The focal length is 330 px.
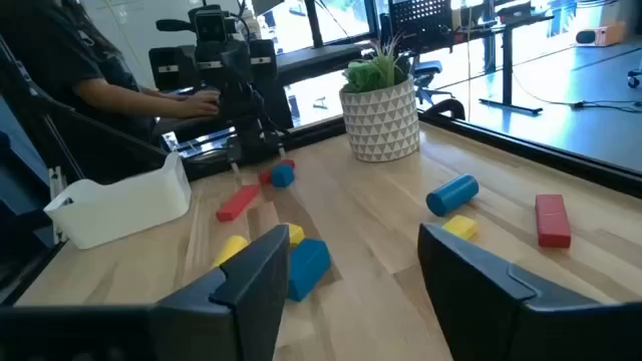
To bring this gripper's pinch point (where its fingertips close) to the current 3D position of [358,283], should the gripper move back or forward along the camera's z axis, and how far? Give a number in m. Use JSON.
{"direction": "forward", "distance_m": 0.219}

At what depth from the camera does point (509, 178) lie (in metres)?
0.44

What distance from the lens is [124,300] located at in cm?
38.1

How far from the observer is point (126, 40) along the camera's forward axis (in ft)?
7.10

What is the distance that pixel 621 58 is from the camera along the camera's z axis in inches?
124.04

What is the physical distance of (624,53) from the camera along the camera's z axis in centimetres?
313.7

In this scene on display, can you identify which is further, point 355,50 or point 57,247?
point 355,50

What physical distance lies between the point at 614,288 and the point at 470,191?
0.17 meters

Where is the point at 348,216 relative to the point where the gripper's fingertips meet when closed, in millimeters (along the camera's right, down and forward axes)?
(21, 29, 337)

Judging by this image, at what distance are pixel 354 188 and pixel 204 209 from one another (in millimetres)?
267

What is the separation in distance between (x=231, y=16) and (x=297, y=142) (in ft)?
1.01

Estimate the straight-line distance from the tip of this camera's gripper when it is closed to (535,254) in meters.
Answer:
0.28

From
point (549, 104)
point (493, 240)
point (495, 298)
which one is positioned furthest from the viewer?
point (549, 104)

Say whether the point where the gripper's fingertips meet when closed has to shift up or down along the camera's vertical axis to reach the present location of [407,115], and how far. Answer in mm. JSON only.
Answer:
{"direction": "up", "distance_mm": 130}

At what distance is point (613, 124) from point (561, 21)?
69.94 inches

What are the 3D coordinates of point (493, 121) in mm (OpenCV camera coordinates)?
(1313, -469, 2536)

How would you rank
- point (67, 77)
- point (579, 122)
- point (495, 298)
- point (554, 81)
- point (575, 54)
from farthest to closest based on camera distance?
point (575, 54)
point (554, 81)
point (579, 122)
point (67, 77)
point (495, 298)

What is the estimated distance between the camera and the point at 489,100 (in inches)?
112.64

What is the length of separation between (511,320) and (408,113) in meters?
0.52

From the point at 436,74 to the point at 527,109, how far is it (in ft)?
2.67

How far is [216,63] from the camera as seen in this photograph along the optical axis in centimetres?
47.5

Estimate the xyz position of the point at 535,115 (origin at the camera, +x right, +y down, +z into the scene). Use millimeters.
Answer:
(1595, -502, 2454)

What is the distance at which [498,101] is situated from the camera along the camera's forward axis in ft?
9.16

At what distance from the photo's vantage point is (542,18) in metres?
2.28

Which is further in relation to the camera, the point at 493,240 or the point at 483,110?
the point at 483,110

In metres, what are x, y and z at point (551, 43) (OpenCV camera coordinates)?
(2.318, -1.420, 3.303)

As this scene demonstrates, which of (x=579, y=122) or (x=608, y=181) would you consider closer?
(x=608, y=181)
